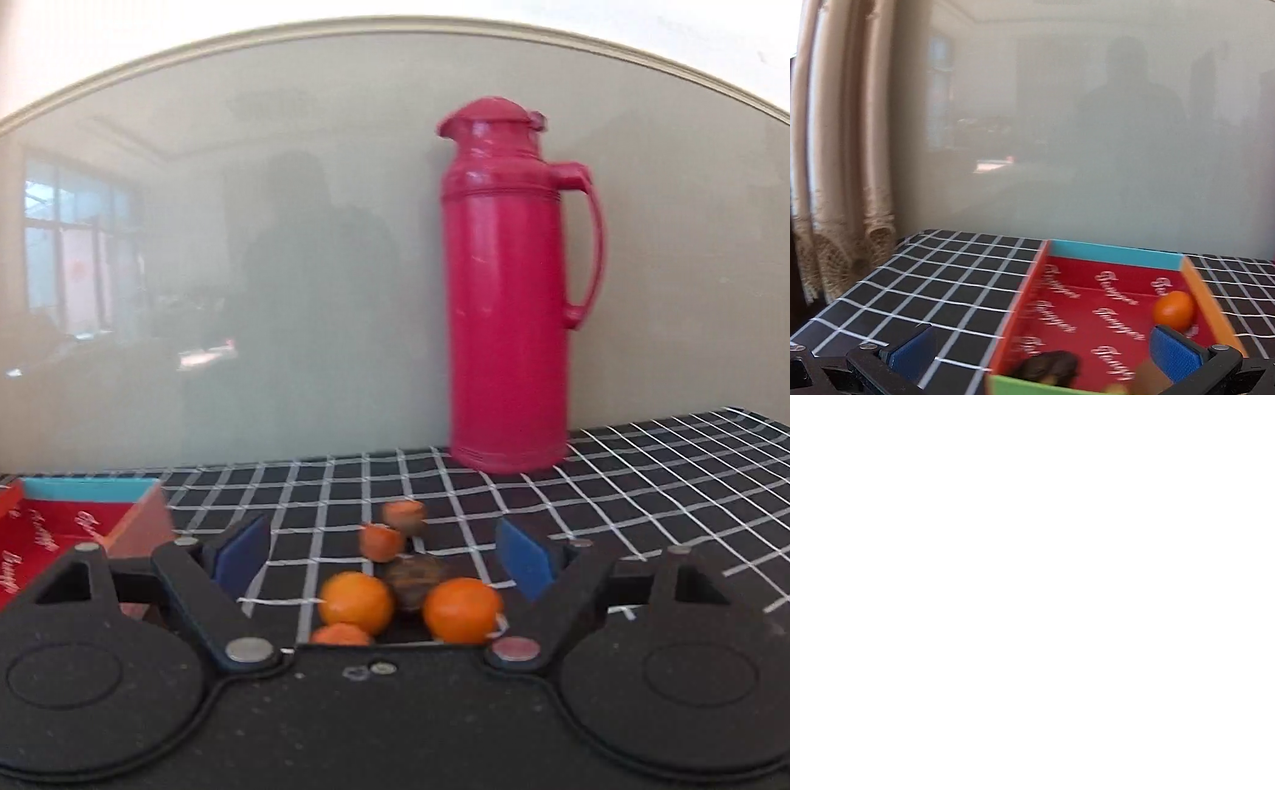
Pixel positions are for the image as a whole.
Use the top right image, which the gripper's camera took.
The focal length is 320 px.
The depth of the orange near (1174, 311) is 27.4 centimetres.
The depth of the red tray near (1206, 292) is 26.0 centimetres.
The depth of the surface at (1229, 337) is 19.0 centimetres.
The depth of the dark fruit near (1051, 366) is 19.3 centimetres.
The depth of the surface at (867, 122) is 53.0 centimetres.
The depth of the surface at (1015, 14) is 53.6 centimetres.
